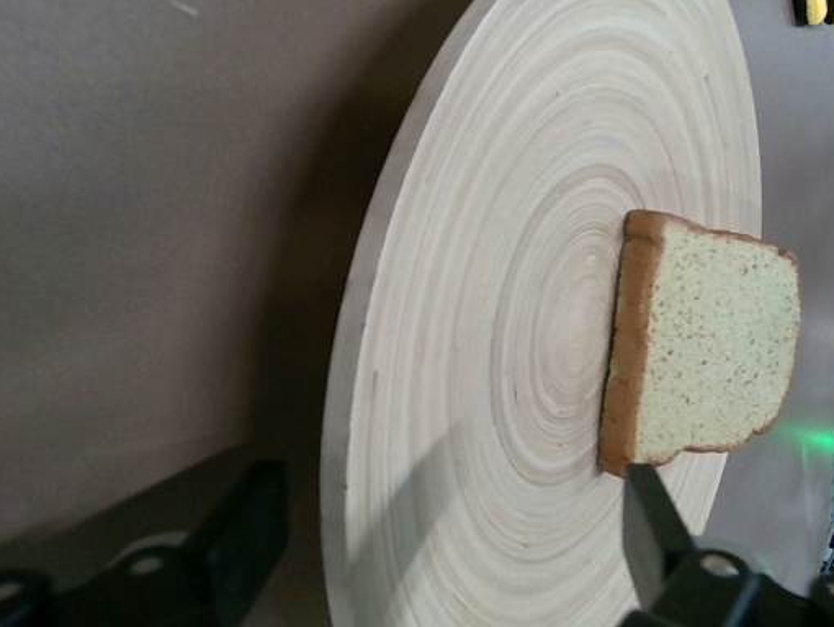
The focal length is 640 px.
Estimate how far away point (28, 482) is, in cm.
11.5
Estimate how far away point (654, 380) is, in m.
0.278
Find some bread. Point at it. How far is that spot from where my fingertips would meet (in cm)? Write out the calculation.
Where the fingertips would meet: pixel (455, 481), depth: about 16.4 cm
Bread: pixel (707, 311), depth: about 29.9 cm
Ahead = object depth - fingertip depth = 29.9 - 16.4 = 13.5 cm
Right of the fingertips: about 11.0 cm
Down from the fingertips: about -2.9 cm
Distance = sqrt(ahead^2 + right^2 + down^2) = sqrt(13.5^2 + 11.0^2 + (-2.9)^2) = 17.7 cm
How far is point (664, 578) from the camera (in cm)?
11.3
